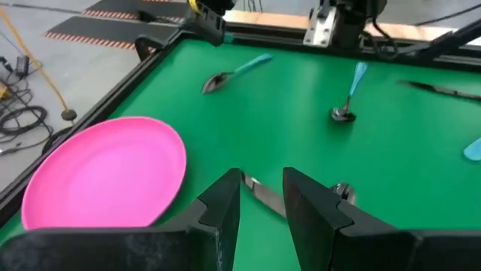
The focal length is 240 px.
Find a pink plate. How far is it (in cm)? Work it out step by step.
Position in the image: (106, 183)
Edge pixels: (34, 174), (185, 170)
Span in pixels = sqrt((185 - 34)**2 + (174 - 170)**2) = 151 px
Real span ~ 19.1 cm
Depth = focal length * real span / span in pixels = 240 * 19.1 / 151 = 30.4 cm
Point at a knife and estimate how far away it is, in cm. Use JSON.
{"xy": [269, 198], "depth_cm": 28.4}
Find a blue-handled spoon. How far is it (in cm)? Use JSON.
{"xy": [218, 80], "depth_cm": 45.5}
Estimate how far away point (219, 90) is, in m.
0.441
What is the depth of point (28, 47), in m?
2.339
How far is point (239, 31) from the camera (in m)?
0.570
